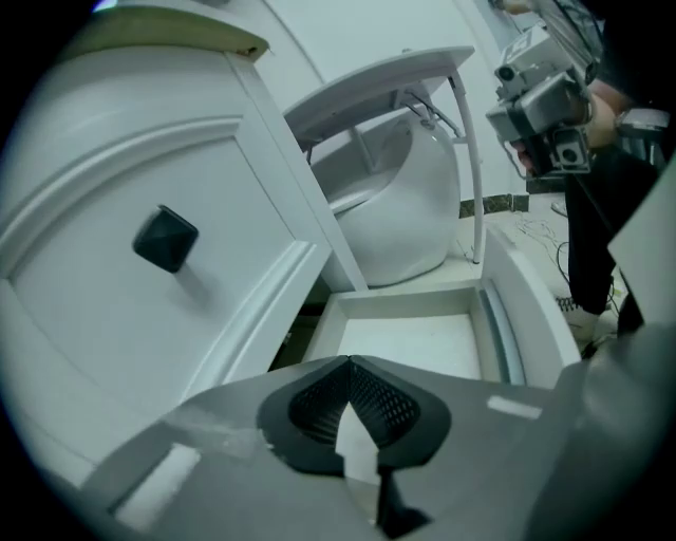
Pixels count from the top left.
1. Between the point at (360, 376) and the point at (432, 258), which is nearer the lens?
point at (360, 376)
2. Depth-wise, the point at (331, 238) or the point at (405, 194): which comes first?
point at (331, 238)
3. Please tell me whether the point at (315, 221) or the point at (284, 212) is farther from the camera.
point at (315, 221)
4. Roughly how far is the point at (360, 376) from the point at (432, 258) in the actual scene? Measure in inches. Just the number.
25.6
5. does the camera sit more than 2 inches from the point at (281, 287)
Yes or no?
yes
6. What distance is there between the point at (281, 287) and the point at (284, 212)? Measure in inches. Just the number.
3.0
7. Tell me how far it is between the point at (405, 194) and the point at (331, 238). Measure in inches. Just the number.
15.9
